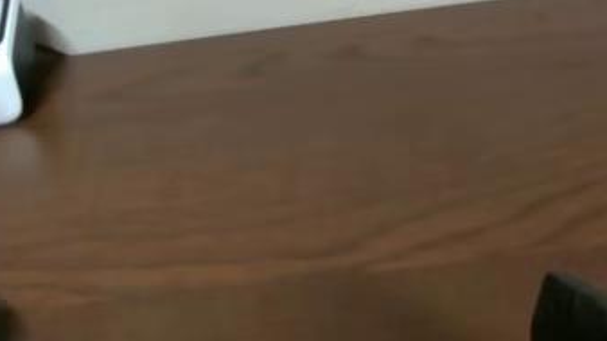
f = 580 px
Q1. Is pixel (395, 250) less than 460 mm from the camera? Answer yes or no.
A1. Yes.

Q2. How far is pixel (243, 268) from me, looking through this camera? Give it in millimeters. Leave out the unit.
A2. 331

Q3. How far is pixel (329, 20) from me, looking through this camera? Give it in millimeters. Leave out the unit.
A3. 600

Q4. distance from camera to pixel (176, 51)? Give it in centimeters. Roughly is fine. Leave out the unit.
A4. 57

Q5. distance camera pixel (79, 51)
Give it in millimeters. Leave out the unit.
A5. 587

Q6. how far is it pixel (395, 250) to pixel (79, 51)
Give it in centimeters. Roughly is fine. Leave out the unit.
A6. 42

